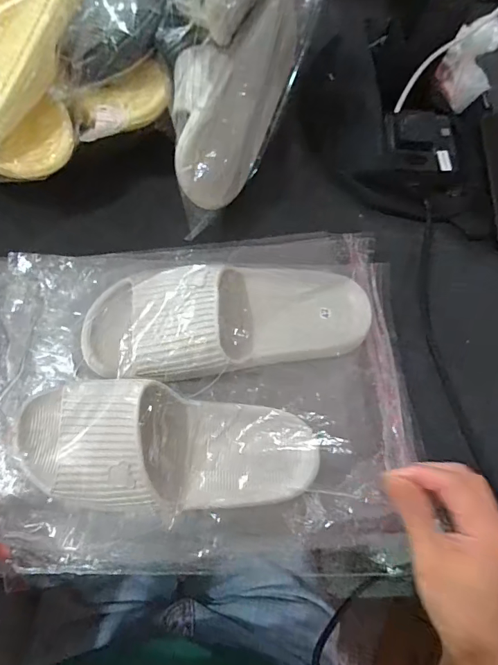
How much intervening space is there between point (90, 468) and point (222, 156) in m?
0.302

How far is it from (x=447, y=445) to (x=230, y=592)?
31.8 centimetres

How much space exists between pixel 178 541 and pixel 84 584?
0.766 ft

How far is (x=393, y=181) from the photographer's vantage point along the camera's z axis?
19.29 inches

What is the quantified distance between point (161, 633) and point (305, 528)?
0.753 feet

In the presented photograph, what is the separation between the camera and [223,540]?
0.346 meters

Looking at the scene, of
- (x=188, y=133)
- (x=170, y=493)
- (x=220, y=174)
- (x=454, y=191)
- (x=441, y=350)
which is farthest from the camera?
(x=454, y=191)

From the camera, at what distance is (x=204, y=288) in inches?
14.24

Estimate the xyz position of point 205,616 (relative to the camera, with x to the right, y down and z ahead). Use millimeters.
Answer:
(-52, 331, 458)

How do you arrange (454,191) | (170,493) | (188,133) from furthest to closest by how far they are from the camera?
(454,191) > (188,133) > (170,493)

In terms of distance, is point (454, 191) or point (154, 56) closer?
point (154, 56)

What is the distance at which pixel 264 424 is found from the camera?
347mm

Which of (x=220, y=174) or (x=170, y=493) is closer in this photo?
(x=170, y=493)

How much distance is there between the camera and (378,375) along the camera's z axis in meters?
0.421

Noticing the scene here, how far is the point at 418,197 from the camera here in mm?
488

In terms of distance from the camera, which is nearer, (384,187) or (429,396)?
(429,396)

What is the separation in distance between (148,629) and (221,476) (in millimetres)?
244

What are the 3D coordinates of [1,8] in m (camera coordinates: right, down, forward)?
(-0.217, -0.278, 0.355)

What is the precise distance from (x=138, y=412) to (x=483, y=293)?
0.384 m

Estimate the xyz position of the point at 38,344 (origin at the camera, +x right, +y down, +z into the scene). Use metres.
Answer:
(-0.207, 0.013, 0.381)

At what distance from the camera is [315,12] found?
20.03 inches

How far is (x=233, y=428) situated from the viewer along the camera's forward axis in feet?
1.188

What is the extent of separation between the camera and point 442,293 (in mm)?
472
